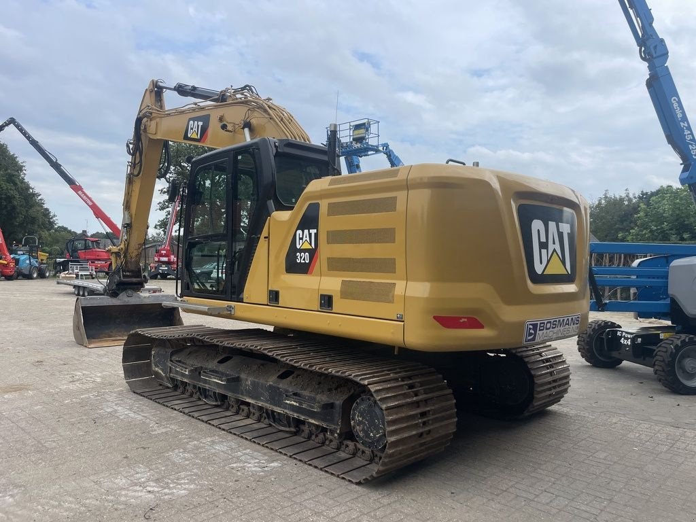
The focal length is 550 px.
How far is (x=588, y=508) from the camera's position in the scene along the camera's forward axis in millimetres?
3518

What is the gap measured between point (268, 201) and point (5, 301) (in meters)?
15.9

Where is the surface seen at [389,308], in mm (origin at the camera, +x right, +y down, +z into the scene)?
(291, 334, 3898)

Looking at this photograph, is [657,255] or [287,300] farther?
[657,255]

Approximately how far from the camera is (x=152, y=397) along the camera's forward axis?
606cm

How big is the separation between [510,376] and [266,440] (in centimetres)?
248

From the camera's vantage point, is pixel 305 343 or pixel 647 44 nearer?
pixel 305 343

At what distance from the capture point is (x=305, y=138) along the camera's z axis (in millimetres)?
6867

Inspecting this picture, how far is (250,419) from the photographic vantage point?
208 inches

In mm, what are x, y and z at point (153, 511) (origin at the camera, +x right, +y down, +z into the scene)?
(-1200, 1549, 3408)

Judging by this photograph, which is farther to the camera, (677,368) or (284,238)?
(677,368)

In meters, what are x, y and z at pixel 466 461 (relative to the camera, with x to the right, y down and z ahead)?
(0.94, 1.59, 4.35)

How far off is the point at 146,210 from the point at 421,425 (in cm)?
730

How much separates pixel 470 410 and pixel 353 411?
2.10 meters

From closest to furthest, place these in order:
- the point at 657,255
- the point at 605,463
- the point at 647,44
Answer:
the point at 605,463 → the point at 657,255 → the point at 647,44

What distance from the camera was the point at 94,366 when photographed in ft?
25.9

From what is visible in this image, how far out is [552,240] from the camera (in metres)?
4.33

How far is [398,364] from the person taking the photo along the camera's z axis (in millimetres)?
4320

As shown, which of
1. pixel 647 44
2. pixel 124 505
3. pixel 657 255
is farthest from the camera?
pixel 647 44

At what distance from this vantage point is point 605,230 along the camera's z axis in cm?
4019

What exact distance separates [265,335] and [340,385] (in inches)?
58.5

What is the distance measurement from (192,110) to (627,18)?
29.9ft

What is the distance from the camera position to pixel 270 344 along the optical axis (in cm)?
493
